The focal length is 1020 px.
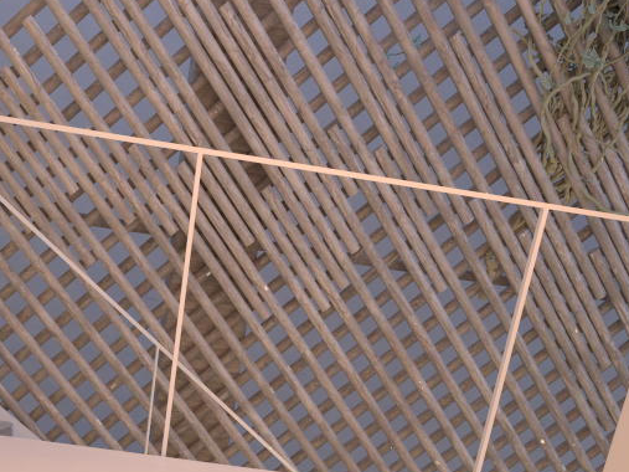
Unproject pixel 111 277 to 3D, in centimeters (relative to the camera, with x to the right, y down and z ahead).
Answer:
(-59, 10, 315)

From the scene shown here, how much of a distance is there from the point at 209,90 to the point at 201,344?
0.67 metres

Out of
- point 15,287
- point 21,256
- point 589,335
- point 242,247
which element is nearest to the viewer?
point 15,287

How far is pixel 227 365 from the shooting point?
10.8 ft

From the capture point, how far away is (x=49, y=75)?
15.0 ft

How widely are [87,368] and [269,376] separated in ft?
5.71

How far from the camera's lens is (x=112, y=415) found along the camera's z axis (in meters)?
3.17

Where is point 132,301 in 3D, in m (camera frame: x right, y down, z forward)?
(-0.52, 0.17, 3.11)

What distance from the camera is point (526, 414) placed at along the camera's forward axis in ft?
11.3

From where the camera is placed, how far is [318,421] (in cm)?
327

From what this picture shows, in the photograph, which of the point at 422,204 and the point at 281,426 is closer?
the point at 422,204

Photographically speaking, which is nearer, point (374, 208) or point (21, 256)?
point (374, 208)

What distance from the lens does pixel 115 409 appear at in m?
3.11

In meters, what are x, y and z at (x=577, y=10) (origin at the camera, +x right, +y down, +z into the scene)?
(1.01, -0.78, 4.83)

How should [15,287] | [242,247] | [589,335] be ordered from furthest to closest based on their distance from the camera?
[589,335]
[242,247]
[15,287]

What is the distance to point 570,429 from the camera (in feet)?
11.4

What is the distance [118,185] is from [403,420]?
2.20m

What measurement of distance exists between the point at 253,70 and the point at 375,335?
2.64 feet

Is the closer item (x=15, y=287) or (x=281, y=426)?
(x=15, y=287)

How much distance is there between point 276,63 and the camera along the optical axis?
3167 millimetres

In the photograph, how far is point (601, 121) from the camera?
3442mm

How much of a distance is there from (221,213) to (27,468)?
5.68 ft

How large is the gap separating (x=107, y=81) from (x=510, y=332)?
1.58m
